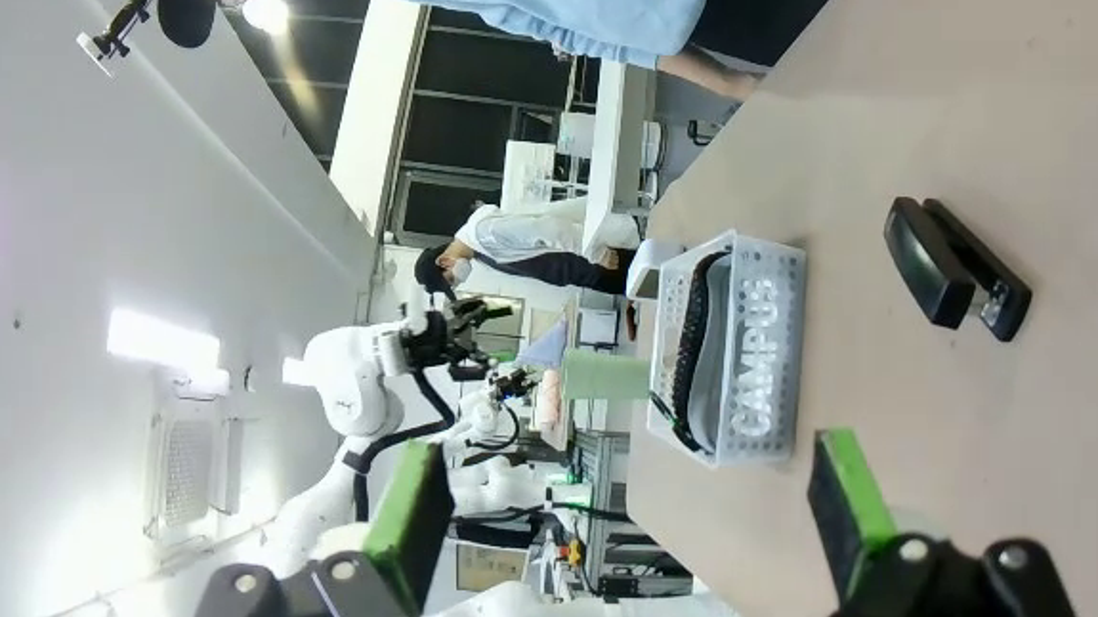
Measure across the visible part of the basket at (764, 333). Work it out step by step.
Actual size ≈ 20.3 cm
Edges: (717, 465), (737, 233)
Size in the image = sqrt((737 - 717)^2 + (465 - 233)^2) = 233 px
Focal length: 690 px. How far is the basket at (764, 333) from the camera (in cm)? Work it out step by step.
Depth = focal length * actual size / size in the image = 690 * 20.3 / 233 = 60.1 cm
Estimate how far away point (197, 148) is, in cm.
277.5
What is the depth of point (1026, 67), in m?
0.327
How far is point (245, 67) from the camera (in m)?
3.142
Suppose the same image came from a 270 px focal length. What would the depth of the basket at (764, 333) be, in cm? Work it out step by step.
Depth = focal length * actual size / size in the image = 270 * 20.3 / 233 = 23.5 cm
